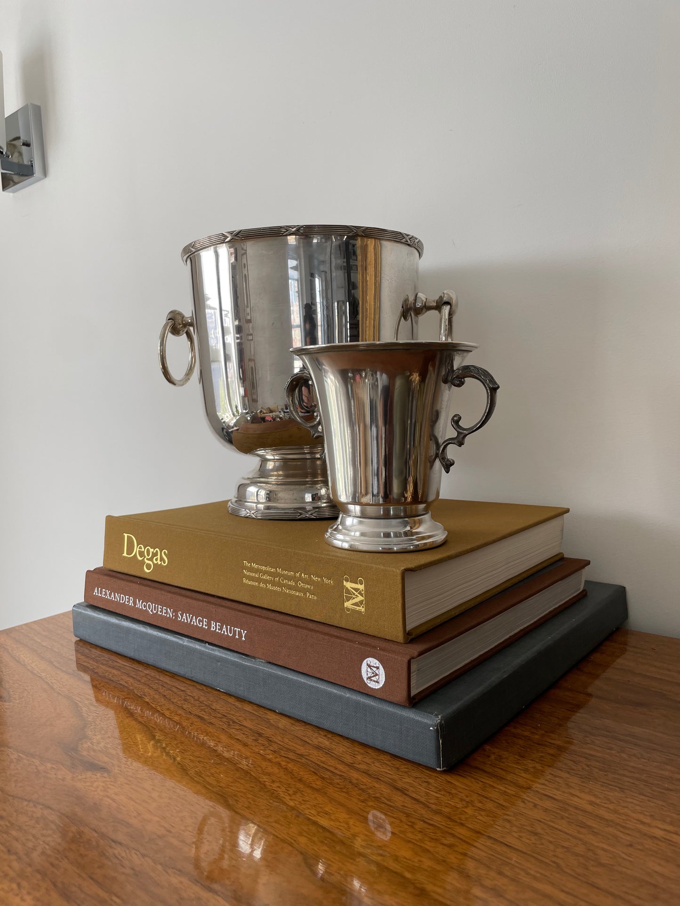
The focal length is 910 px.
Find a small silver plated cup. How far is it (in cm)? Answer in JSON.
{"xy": [385, 433], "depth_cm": 69.0}
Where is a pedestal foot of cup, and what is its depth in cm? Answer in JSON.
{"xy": [385, 533], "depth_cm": 70.2}
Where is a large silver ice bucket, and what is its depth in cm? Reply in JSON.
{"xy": [281, 318], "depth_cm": 83.0}
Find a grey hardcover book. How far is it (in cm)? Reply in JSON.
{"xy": [367, 713], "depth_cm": 63.3}
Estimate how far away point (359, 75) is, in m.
1.040
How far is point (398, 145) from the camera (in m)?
1.012
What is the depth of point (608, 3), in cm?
84.2
